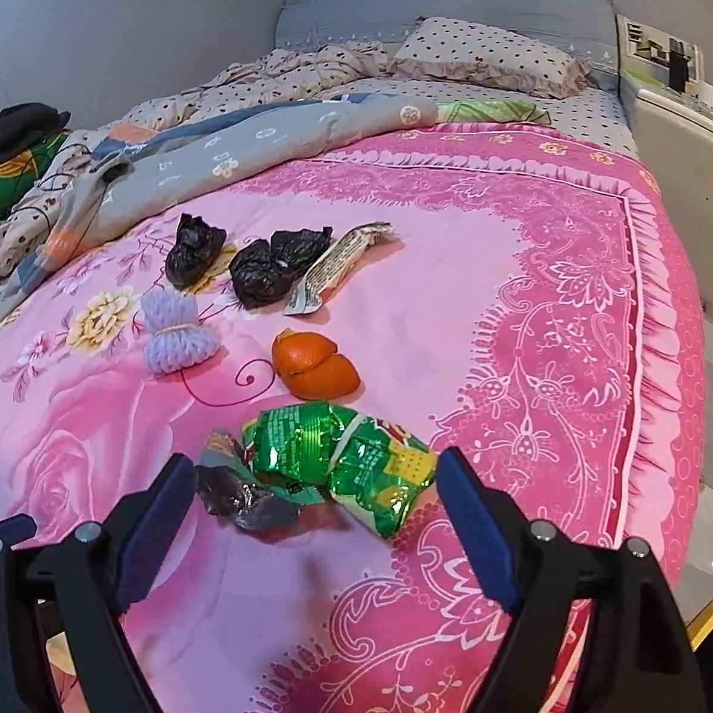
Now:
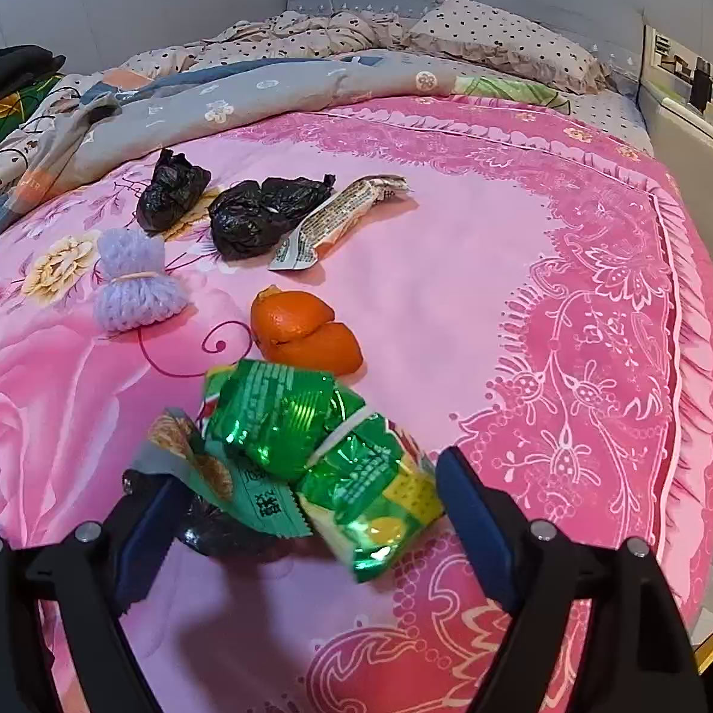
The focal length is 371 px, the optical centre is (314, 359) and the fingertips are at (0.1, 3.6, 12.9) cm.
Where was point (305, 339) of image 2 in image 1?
[315, 369]
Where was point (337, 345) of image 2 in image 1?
[339, 372]
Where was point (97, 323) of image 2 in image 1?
[146, 367]
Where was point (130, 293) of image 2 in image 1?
[173, 342]
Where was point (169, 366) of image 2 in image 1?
[211, 398]
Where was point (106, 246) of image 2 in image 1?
[149, 305]
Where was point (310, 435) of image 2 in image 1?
[323, 448]
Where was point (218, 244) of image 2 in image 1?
[240, 296]
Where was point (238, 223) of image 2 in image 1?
[255, 279]
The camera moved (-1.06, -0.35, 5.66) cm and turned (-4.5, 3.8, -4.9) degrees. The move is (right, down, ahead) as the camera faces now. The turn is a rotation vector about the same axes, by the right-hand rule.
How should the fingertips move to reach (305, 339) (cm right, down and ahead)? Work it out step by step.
In image 1: (315, 369)
Lens distortion: small
Without the rotation = (315, 369) rotated by (4.5, -3.8, 4.9) degrees = (291, 339)
Parallax in x = 291 - 305 = -14 px
Pixels from centre = 291 - 314 = -23 px
Depth = (focal length * move right - pixels from centre * move ahead) / parallax = (371 * (-1.06) - (-23) * 5.66) / (-14) = (-393.26 - (-130.18)) / (-14) = -263.08 / (-14) = 18.8 cm
Right of the camera = (x - centre x) * depth / focal length = (305 - 314) * 18.8 / 371 = -0.5 cm
Down from the camera = (y - centre y) * depth / focal length = (339 - 359) * 18.8 / 371 = -1.0 cm
Offset = (right, down, depth) - fingertips = (-0.5, -1.0, 18.8) - (0.1, 3.6, 12.9) = (-0.6, -4.6, 5.9) cm
Between the fingers? no
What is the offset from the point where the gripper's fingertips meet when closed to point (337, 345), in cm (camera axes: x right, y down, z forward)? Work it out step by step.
In image 1: (339, 372)
Lens distortion: small
Without the rotation = (339, 372) rotated by (4.5, -3.8, 4.9) degrees = (314, 344)
Parallax in x = 314 - 337 = -23 px
Pixels from centre = 314 - 314 = 0 px
Depth = (focal length * move right - pixels from centre * move ahead) / parallax = (371 * (-1.06) - 0 * 5.66) / (-23) = (-393.26 - 0) / (-23) = -393.26 / (-23) = 17.1 cm
Right of the camera = (x - centre x) * depth / focal length = (337 - 314) * 17.1 / 371 = 1.1 cm
Down from the camera = (y - centre y) * depth / focal length = (345 - 359) * 17.1 / 371 = -0.6 cm
Offset = (right, down, depth) - fingertips = (1.1, -0.6, 17.1) - (0.1, 3.6, 12.9) = (1.0, -4.2, 4.2) cm
Between the fingers? no
